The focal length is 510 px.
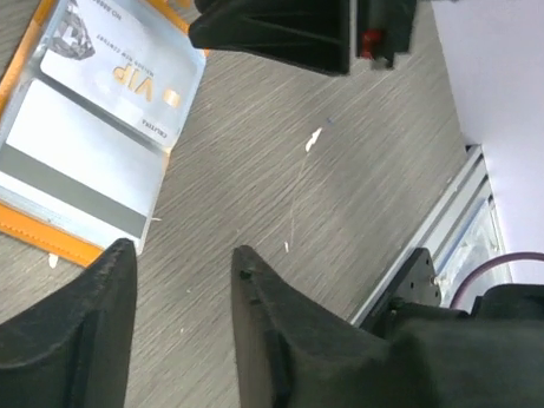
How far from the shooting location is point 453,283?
24.22 inches

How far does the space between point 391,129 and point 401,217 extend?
0.09m

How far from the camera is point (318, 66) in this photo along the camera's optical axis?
244 millimetres

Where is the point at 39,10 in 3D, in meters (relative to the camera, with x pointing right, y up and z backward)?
(-0.113, 0.095, -0.232)

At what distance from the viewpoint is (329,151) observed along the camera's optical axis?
1.408 feet

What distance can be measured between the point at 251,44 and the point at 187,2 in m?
0.09

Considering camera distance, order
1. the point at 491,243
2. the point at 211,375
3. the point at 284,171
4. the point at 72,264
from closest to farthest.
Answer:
the point at 72,264
the point at 211,375
the point at 284,171
the point at 491,243

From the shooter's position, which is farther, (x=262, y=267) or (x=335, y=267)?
(x=335, y=267)

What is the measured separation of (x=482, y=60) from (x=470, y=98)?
50 mm

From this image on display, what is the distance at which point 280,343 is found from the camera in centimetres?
7.7

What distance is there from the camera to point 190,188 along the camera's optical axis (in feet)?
1.02

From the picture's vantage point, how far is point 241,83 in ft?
1.14

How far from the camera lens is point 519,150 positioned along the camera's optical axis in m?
0.66

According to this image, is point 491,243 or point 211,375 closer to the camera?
point 211,375

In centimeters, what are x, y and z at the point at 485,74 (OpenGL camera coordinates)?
(24.1, 14.9, -62.5)

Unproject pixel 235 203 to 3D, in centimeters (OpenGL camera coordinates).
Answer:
(-2.5, 0.0, -34.3)

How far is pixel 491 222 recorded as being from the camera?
2.313 feet

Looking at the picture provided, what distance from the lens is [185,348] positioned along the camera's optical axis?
0.31 meters

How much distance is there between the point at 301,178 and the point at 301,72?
0.271ft

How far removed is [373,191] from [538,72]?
0.857 ft

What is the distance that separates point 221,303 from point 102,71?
0.17 m

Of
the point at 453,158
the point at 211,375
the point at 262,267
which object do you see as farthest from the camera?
the point at 453,158

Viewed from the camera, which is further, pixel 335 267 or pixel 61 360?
pixel 335 267
